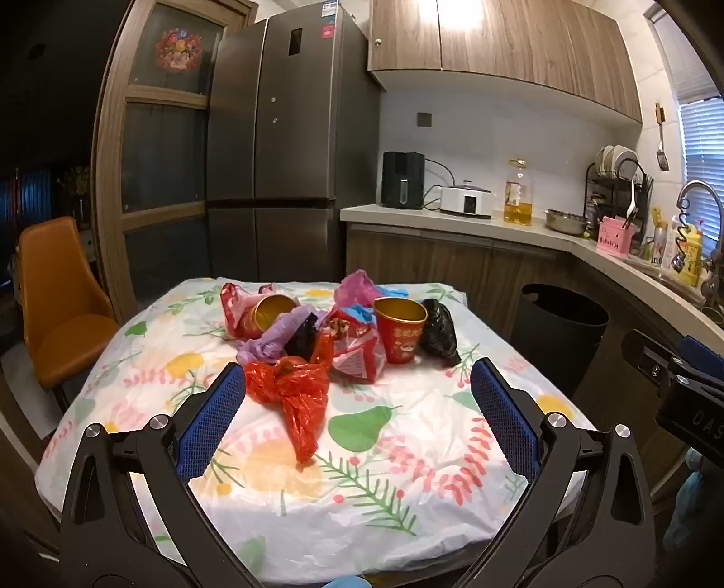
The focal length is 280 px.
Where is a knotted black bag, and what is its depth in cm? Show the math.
Position in the image: (439, 333)
Endpoints: (420, 336), (455, 329)
Apparent size = √((455 - 420)² + (336 - 329)²) = 36 px
Real size ≈ 5.1 cm
Depth = focal length · real size / apparent size = 280 · 5.1 / 36 = 39.7 cm
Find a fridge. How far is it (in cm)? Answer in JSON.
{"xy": [281, 136], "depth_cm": 97.4}
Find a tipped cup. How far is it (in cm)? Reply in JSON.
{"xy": [267, 315], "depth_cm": 37.8}
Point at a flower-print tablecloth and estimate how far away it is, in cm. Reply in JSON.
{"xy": [371, 457], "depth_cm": 24.9}
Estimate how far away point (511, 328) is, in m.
1.071
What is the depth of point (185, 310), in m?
0.501
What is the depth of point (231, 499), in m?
0.172
